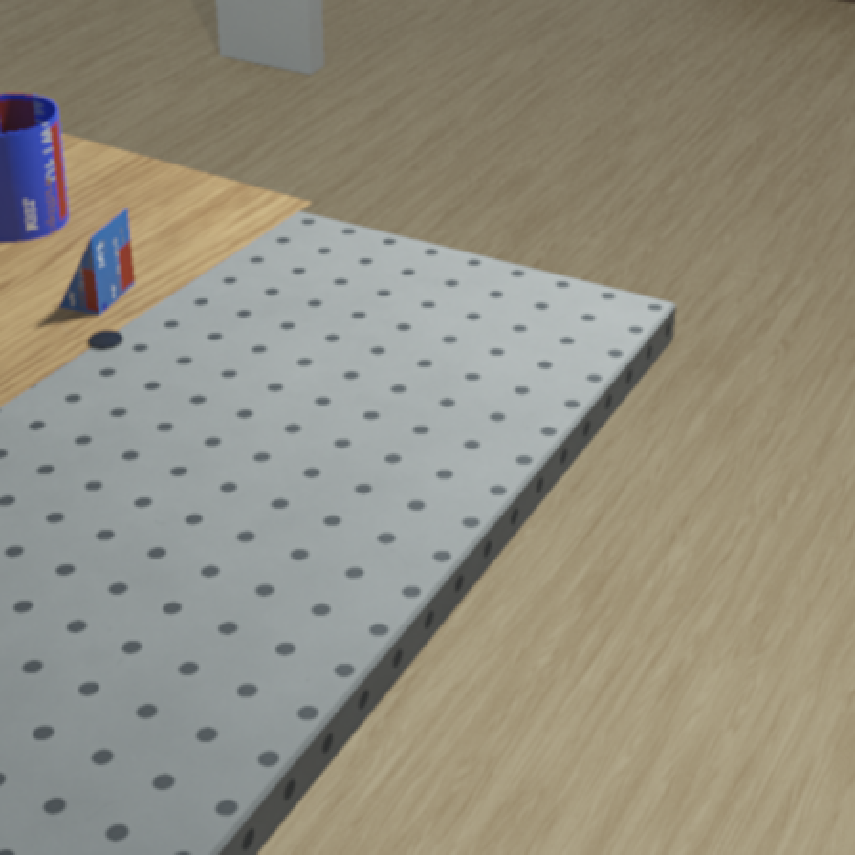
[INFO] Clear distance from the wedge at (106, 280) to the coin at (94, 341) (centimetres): 2.2
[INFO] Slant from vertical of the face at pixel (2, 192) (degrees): 1
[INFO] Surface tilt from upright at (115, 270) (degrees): 0
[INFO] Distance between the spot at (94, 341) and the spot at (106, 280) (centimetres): 4.9
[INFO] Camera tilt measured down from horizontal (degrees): 33
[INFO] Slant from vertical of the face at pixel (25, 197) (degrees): 1
